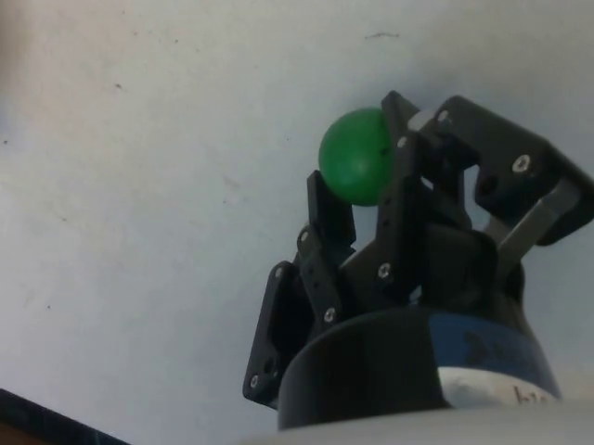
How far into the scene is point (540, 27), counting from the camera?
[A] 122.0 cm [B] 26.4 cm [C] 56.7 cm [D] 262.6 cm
[B]
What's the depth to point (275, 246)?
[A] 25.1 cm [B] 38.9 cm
[B]
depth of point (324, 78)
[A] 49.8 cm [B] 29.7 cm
[B]
